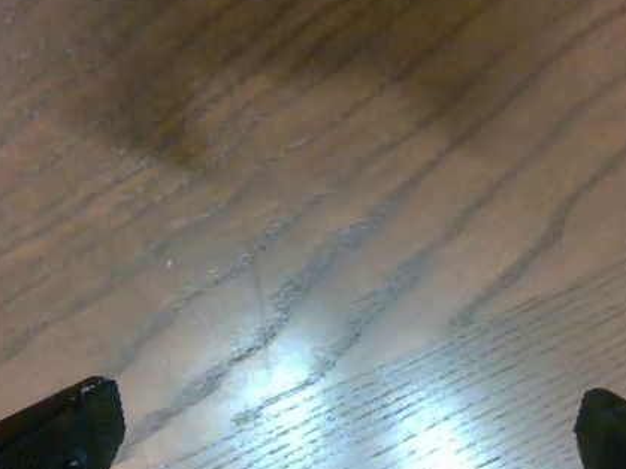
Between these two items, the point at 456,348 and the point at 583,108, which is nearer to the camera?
the point at 583,108

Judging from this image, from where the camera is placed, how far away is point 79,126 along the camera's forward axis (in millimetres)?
145

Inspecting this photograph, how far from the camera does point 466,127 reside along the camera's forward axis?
0.138m

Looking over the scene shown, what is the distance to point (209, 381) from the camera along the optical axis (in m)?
0.163

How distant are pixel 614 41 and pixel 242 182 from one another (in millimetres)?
113

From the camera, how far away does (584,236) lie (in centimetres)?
14.4

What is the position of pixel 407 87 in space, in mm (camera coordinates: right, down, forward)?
(27, -42, 137)

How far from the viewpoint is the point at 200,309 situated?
0.157 m

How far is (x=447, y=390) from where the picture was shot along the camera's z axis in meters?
0.159

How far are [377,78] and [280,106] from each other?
1.13 inches

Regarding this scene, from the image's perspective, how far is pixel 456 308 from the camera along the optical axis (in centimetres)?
15.2

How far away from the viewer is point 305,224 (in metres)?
0.148

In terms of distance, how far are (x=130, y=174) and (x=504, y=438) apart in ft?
0.493

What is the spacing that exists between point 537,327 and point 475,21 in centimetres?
9.6

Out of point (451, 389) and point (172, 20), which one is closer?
point (172, 20)

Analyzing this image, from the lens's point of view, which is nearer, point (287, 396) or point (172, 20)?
point (172, 20)

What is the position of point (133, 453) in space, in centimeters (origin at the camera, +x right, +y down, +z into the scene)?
(-6.2, 7.7, 17.2)

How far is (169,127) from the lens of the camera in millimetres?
143

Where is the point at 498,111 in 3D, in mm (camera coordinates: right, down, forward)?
(53, -35, 137)

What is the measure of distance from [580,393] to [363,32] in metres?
0.136

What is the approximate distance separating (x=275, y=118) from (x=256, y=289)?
0.173 feet
